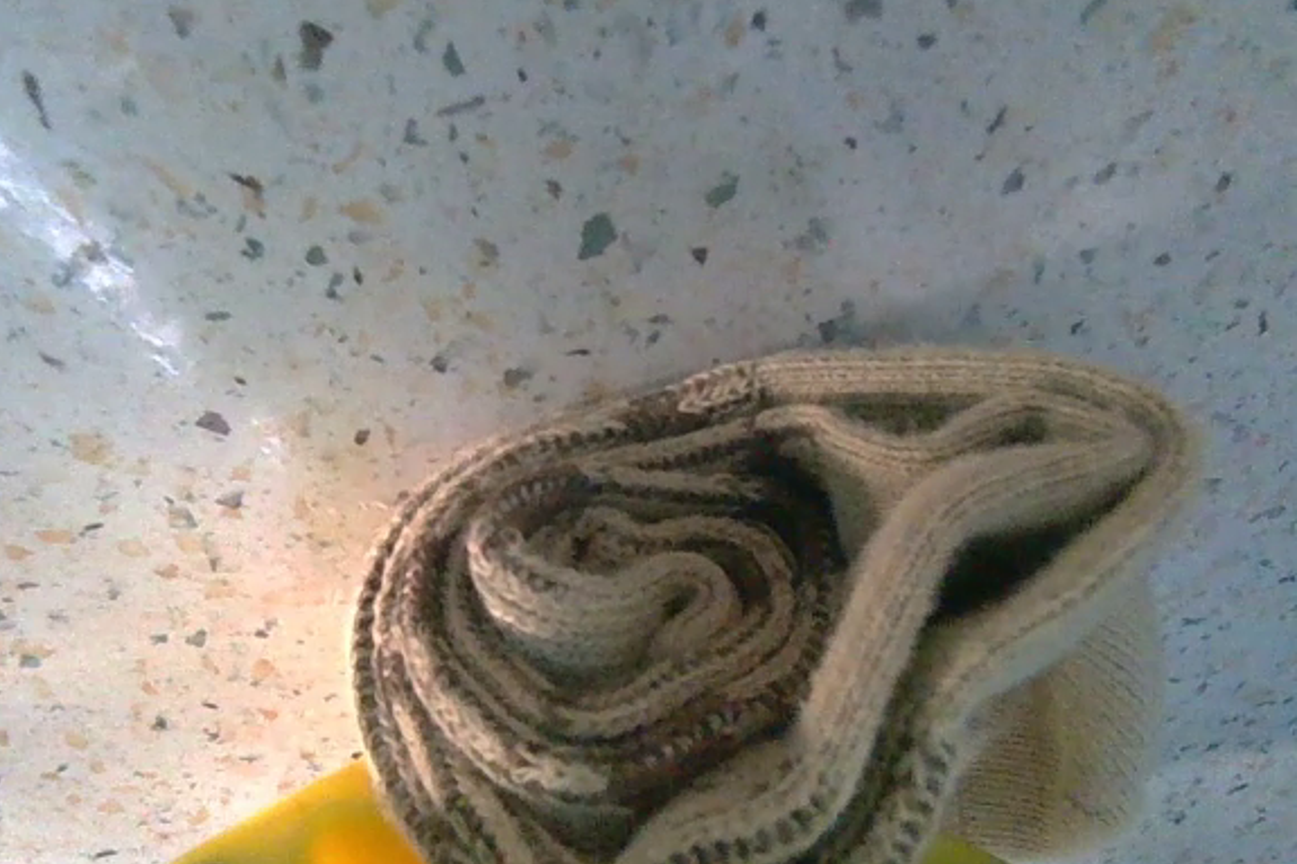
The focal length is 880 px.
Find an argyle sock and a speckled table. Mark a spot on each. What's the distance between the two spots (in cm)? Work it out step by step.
Argyle sock: pixel (711, 637), depth ≈ 7.9 cm
Speckled table: pixel (533, 140), depth ≈ 7.3 cm
Difference in the image plane ≈ 4.5 cm
Depth difference = 7.9 - 7.3 = 0.6 cm
Straight-line distance = √(difference in the image plane² + depth difference²) = √(4.5² + 0.6²) = 4.5 cm
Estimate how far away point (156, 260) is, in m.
0.073
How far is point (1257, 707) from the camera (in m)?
0.148
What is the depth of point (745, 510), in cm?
8.8
